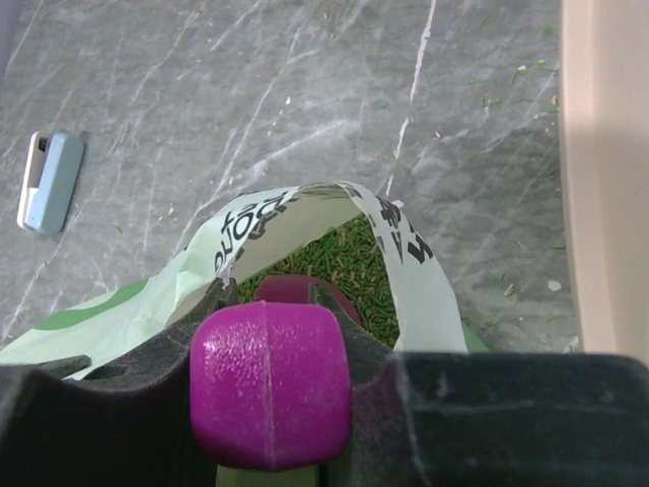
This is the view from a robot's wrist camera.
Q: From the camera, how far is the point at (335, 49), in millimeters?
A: 354 millimeters.
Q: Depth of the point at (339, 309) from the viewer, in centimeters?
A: 11.9 centimeters.
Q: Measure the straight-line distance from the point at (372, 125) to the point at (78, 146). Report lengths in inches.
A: 12.1 inches.
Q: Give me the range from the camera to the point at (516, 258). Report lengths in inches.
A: 11.5 inches.
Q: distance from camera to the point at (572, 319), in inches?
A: 10.9 inches.
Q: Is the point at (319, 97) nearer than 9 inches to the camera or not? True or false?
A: False.
